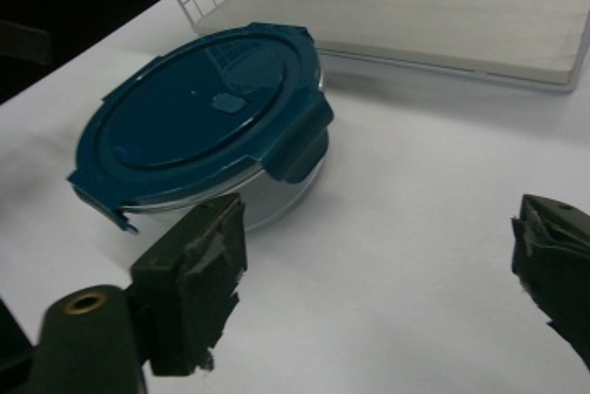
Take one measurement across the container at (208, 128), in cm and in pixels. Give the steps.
Real size: about 14.4 cm
Opposite edges: (72, 173), (329, 106)
Apparent size = sqrt((329 - 72)^2 + (173 - 106)^2) = 266 px
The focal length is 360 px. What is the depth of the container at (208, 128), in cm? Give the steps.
Distance = focal length * real size / apparent size = 360 * 14.4 / 266 = 19.5 cm
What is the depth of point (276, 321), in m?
0.187
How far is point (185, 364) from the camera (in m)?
0.068
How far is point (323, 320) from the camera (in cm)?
18.2
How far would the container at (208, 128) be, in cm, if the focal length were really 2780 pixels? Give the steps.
Distance = focal length * real size / apparent size = 2780 * 14.4 / 266 = 150.5 cm
